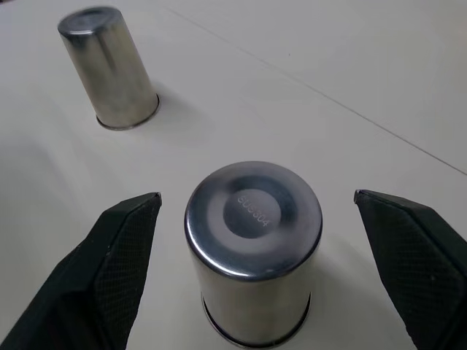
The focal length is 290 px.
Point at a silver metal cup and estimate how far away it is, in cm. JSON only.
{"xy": [95, 33], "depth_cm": 20.4}
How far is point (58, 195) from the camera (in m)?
0.21
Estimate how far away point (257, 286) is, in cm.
9.2
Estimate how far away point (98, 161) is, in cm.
23.2
